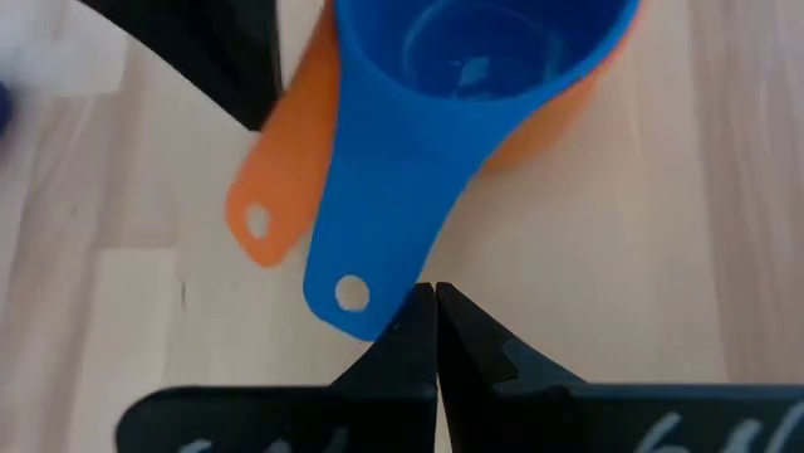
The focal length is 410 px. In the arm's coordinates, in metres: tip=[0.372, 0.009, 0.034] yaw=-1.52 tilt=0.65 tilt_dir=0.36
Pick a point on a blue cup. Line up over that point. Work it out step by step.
Blue cup: at (456, 64)
Where the gripper would land: (454, 309)
Offset right in the picture: about 0.005 m
Offset up in the picture: about 0.088 m
Picture right, in the arm's axes = (cos(yaw), sin(yaw)) = (cos(-1.52), sin(-1.52)) = (0.051, -0.999)
Picture up, in the arm's axes = (-sin(yaw), cos(yaw)) = (0.999, 0.051)
Move = offset right * picture right + offset up * picture up = 0.005 * (0.051, -0.999) + 0.088 * (0.999, 0.051) = (0.088, -0.001) m
New position = tip + move = (0.372, 0.009) + (0.088, -0.001) = (0.460, 0.008) m
Distance to move = sqrt(0.088^2 + (-0.001)^2) = 0.088 m
Lined up already (within 0.02 m)? 0.088 >= 0.02, so no
